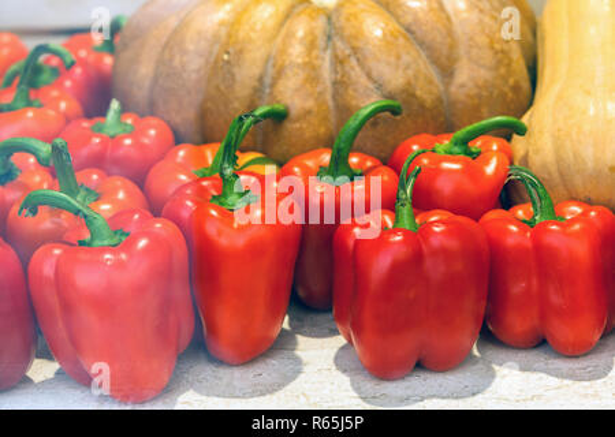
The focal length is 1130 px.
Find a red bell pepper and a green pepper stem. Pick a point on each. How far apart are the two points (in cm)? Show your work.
Red bell pepper: at (237, 253), depth ~ 60.6 cm
Green pepper stem: at (77, 209), depth ~ 58.2 cm
Gap in the image plane ~ 8.4 cm
Depth gap = 60.6 - 58.2 = 2.4 cm
Total distance = sqrt(gap in the image plane**2 + depth gap**2) = sqrt(8.4**2 + 2.4**2) = 8.7 cm
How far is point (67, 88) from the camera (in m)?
0.810
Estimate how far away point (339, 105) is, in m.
0.708
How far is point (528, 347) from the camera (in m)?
0.635
